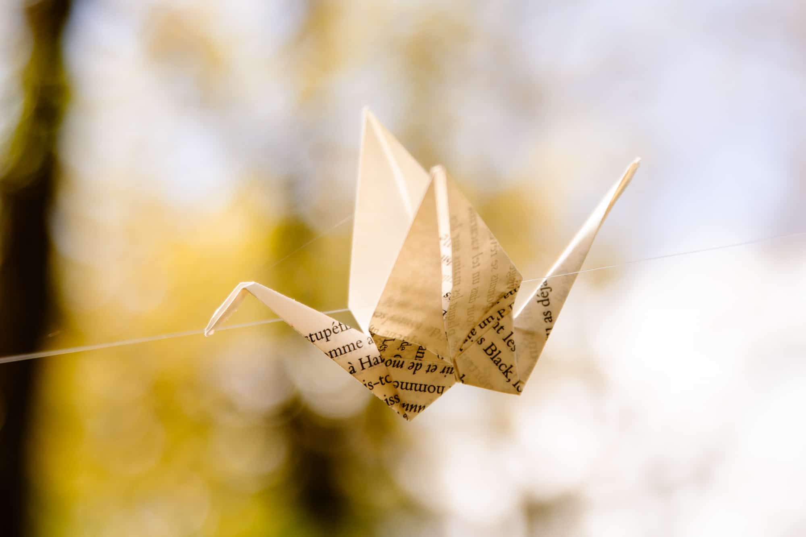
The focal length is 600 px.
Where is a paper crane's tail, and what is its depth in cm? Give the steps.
Location: (557, 283)
Opposite edges: (518, 372), (636, 159)
Apparent size = sqrt((636 - 518)^2 + (372 - 159)^2) = 244 px
Real size: about 5.9 cm
Depth = focal length * real size / apparent size = 600 * 5.9 / 244 = 14.5 cm
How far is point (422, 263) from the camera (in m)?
0.119
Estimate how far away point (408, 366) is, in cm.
13.4
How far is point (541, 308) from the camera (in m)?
0.146
